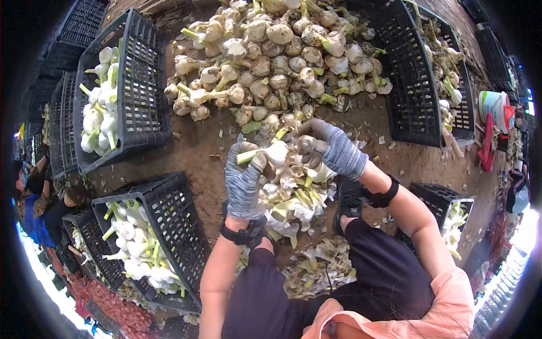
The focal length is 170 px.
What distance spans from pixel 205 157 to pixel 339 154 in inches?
15.80

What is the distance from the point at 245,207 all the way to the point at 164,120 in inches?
15.95

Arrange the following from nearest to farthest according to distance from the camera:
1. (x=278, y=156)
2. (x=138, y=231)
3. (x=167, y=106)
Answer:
(x=278, y=156) < (x=138, y=231) < (x=167, y=106)

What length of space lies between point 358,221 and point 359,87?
37.8 centimetres

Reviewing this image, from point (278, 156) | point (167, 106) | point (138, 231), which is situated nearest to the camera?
point (278, 156)

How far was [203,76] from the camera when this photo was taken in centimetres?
36.6

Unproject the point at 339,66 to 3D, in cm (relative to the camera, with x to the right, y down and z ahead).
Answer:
(15.8, -26.7, 35.7)

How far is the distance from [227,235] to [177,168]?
341mm

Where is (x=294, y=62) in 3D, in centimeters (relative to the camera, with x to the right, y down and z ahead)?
(4.1, -25.6, 34.8)

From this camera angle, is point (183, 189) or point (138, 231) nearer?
point (138, 231)

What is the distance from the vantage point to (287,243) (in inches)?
23.16

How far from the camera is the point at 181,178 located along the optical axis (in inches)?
19.05

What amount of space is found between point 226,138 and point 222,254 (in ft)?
1.058

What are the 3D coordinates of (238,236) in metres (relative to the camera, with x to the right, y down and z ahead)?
(-0.073, 0.120, 0.306)

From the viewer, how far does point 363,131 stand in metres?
0.493

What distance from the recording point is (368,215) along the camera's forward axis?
57.2 centimetres

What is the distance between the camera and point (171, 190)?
16.72 inches

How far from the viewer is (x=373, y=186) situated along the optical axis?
0.266 meters

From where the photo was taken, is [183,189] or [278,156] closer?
[278,156]

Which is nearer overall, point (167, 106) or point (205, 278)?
point (205, 278)

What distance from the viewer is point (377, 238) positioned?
306mm

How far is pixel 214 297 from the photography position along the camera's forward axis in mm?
266

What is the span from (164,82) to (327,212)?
707 mm
